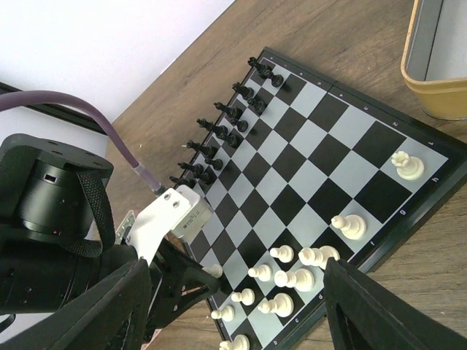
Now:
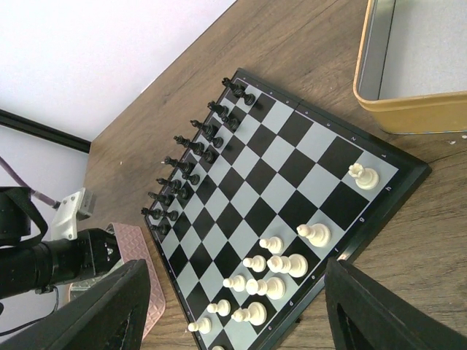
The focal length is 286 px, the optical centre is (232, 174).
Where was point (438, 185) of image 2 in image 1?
out of view
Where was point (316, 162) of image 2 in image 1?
[351, 149]
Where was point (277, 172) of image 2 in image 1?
[307, 158]
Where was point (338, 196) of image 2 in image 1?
[375, 186]
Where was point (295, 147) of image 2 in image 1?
[328, 132]
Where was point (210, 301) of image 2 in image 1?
[233, 289]
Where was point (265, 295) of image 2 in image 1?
[293, 287]
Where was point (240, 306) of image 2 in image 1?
[265, 296]
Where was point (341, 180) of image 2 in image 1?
[379, 169]
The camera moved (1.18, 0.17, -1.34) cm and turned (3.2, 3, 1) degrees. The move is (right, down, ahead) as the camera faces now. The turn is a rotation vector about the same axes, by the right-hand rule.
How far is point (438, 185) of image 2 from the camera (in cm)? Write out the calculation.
In image 1: out of view, so can't triangulate
Depth by eye ≈ 21.2 cm
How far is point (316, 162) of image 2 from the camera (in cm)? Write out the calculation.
In image 1: (351, 149)
Lens distortion: small
With the camera's turn undone = (351, 149) rotated by (-3.2, -3, -1) degrees = (333, 163)
Shift in x = 333 − 316 = 17 px
Pixels from centre = 333 − 232 = 101 px
Depth = (focal length × move right − pixels from centre × move ahead) / shift = (286 × 1.18 − 101 × (-1.34)) / 17 = (337.48 − (-135.34)) / 17 = 472.82 / 17 = 27.8 cm
